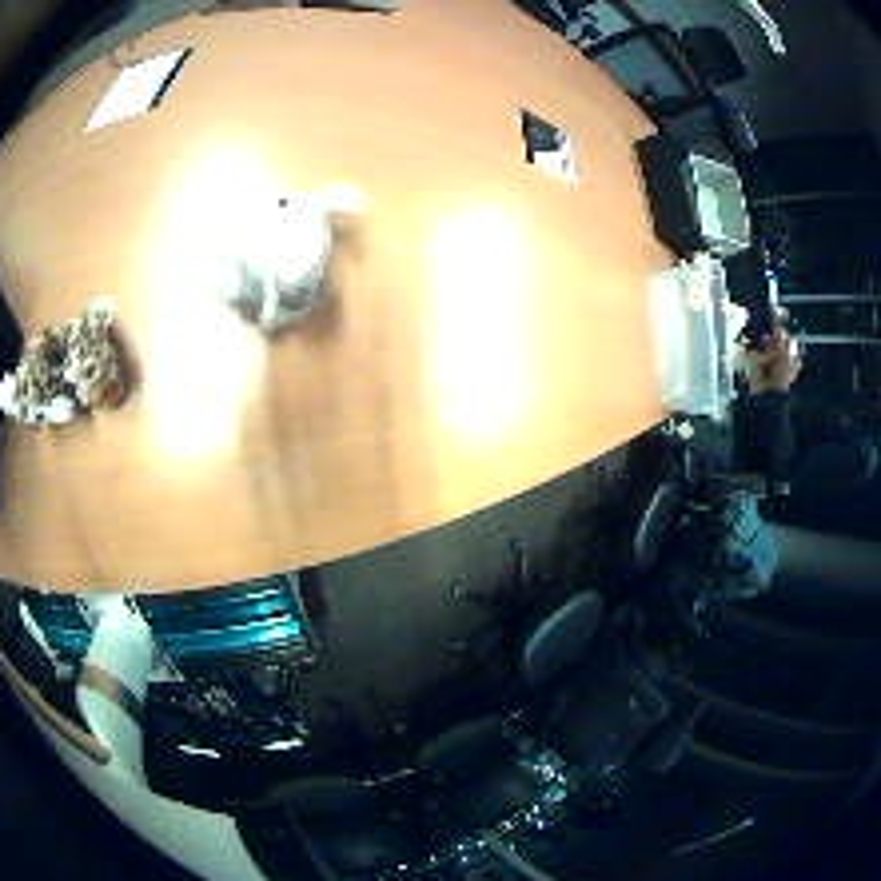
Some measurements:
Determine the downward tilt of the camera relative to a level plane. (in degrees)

60

